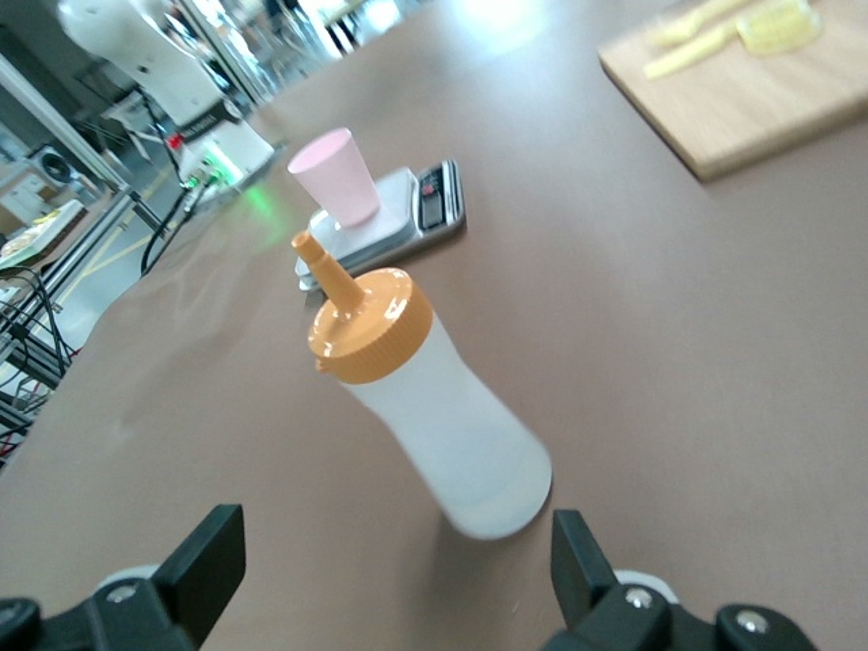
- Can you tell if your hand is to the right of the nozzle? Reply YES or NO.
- YES
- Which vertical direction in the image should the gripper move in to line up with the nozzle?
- Up
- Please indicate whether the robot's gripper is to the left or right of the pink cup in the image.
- Right
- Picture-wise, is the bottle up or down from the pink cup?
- Down
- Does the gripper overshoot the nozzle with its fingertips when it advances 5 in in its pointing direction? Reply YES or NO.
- YES
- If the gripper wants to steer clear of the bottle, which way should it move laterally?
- Right
